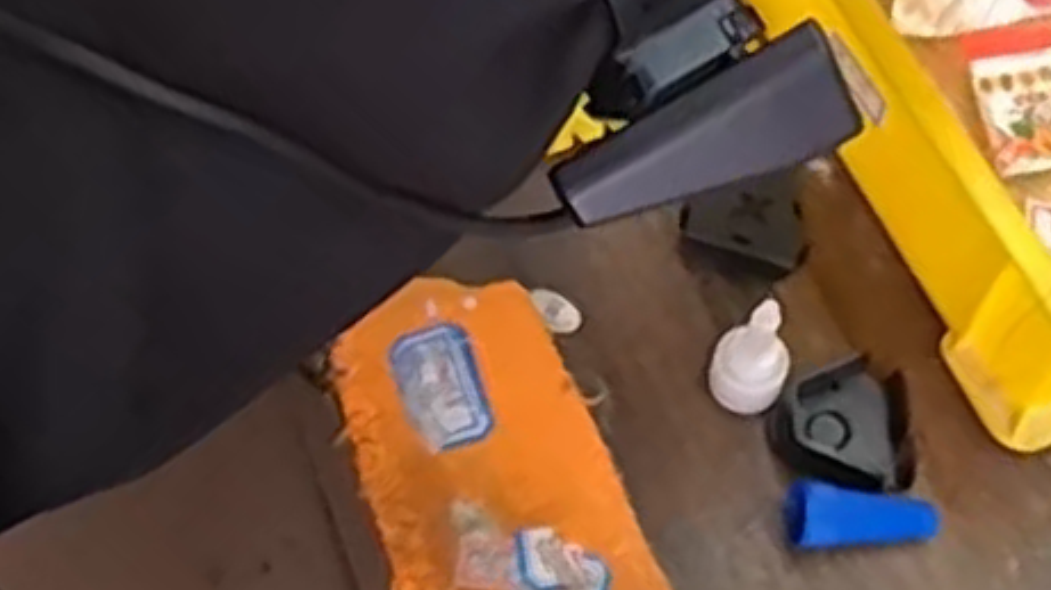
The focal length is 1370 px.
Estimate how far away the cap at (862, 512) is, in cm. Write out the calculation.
Edges: (783, 516), (939, 516)
Real span: about 4.3 cm
Span in the image = 939 - 783 = 156 px
Depth = focal length * real span / span in the image = 1370 * 4.3 / 156 = 37.8 cm
